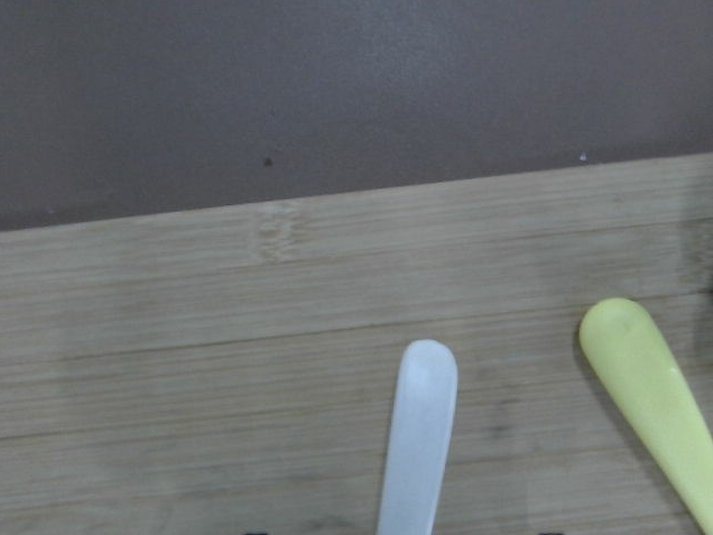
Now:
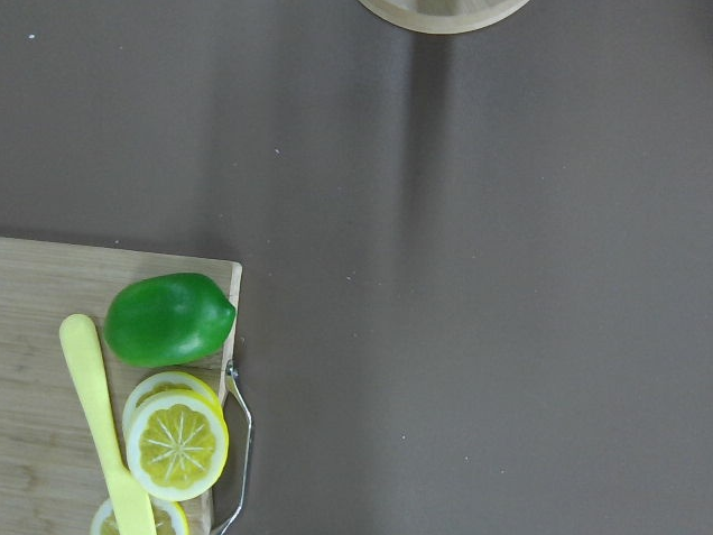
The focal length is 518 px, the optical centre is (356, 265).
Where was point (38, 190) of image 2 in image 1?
[408, 90]
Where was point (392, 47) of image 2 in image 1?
out of view
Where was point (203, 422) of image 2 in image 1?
out of view
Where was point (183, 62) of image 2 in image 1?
out of view
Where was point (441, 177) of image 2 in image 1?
out of view
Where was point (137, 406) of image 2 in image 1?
out of view
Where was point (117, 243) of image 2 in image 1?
[588, 160]
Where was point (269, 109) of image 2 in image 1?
out of view
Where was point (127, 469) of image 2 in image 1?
out of view
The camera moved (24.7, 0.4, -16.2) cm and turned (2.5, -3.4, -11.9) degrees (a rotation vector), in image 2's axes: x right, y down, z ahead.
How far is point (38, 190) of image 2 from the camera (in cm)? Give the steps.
Match in image 1: (408, 90)
Lens distortion: small
Corrected for the turn = (408, 90) rotated by (-2.5, 3.4, 11.9) degrees = (471, 131)
Shift in x = 471 - 38 = 433 px
Pixels from centre = 471 - 356 = 115 px
Depth = (focal length × move right - pixels from centre × move ahead) / shift = (518 × 24.7 - 115 × (-16.2)) / 433 = (12794.6 - (-1863)) / 433 = 14657.6 / 433 = 33.9 cm
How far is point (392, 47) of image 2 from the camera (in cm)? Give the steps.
Match in image 1: out of view, so can't triangulate
Depth by eye ≈ 32.7 cm
